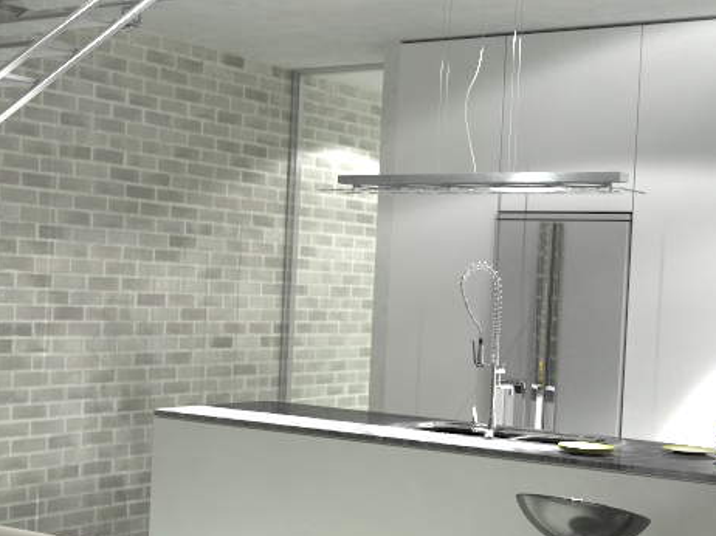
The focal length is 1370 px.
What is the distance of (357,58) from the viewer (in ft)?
28.1

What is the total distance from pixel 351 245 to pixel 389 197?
97 centimetres

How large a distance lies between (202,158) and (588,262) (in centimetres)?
249

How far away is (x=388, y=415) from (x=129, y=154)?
7.62 ft

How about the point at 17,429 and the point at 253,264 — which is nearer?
the point at 17,429

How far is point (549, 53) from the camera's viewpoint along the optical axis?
292 inches

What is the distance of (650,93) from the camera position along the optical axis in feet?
23.4

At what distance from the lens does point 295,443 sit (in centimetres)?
591

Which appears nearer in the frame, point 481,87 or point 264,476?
point 264,476

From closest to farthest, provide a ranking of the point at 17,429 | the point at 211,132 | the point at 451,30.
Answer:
the point at 17,429 → the point at 451,30 → the point at 211,132

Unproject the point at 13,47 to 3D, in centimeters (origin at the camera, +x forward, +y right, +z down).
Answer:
(609, -154, -98)

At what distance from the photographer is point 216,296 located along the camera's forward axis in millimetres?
8492

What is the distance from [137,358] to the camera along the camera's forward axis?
788 cm

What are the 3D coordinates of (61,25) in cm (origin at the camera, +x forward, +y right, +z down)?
(604, -131, -107)

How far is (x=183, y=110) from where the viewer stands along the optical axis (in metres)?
8.18

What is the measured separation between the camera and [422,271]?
7.79 metres

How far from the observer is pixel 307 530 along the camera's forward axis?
5.86 meters

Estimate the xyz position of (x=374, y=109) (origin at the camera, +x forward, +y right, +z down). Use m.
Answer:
(8.77, 0.10, -1.00)

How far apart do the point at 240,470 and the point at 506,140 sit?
2.54m

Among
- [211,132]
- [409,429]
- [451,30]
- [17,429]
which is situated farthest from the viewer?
[211,132]

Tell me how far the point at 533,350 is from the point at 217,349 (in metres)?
2.15

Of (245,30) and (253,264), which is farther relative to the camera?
(253,264)

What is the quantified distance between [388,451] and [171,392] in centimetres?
278
